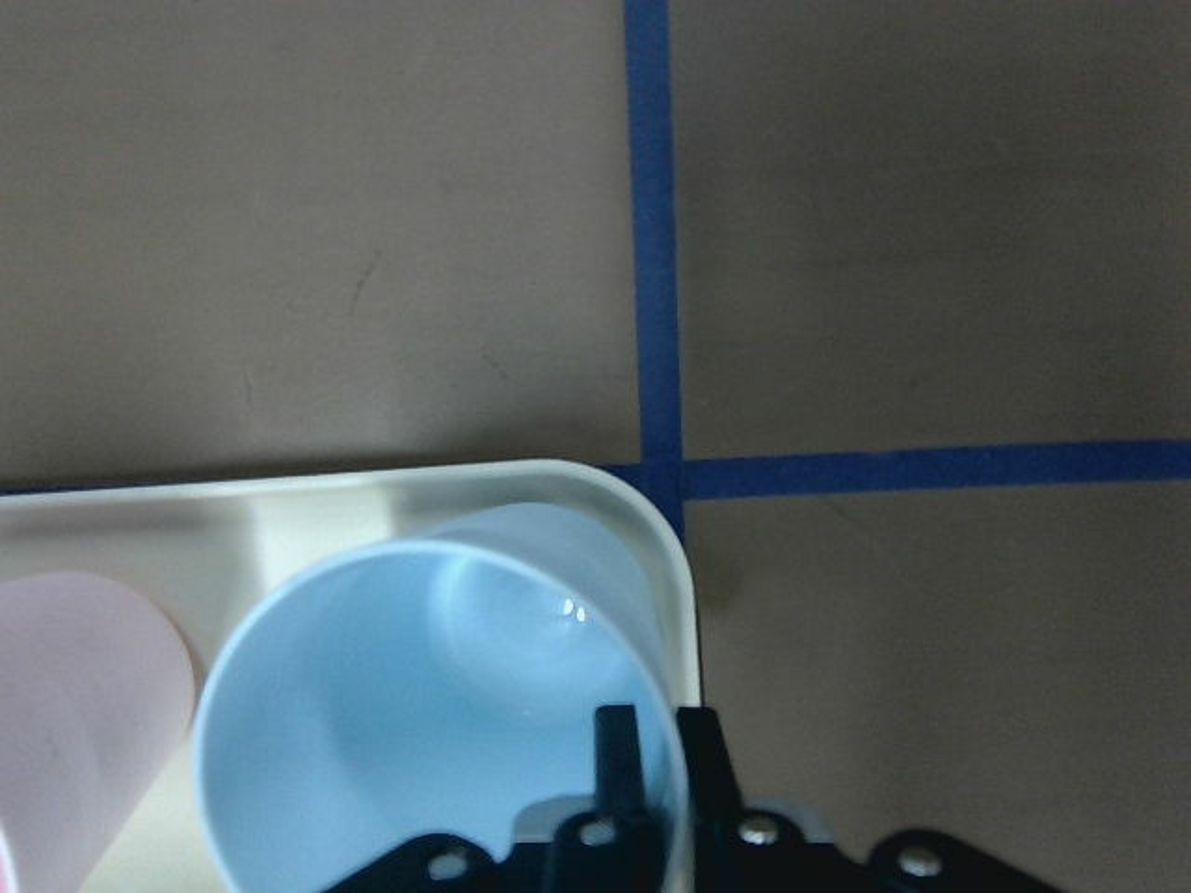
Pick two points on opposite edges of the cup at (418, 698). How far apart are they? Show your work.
Actual size ~ 7.8 cm
Edge pixels: (200, 708), (663, 687)
Size in pixels = sqrt((663 - 200)**2 + (708 - 687)**2) = 463 px
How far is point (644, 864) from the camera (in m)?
0.110
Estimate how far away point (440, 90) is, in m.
0.198
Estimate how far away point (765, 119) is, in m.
0.197
